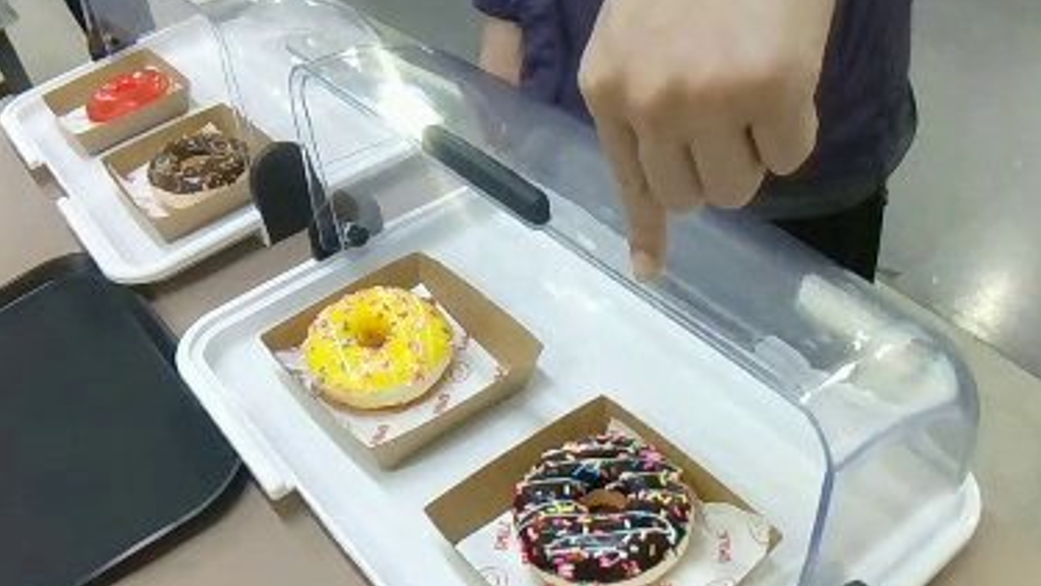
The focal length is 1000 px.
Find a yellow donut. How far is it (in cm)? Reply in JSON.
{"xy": [378, 348], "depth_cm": 61.5}
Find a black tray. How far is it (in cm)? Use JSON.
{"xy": [31, 445], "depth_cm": 64.3}
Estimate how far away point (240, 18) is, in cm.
67.4
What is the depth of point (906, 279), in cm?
185.7
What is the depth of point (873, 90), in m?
0.672
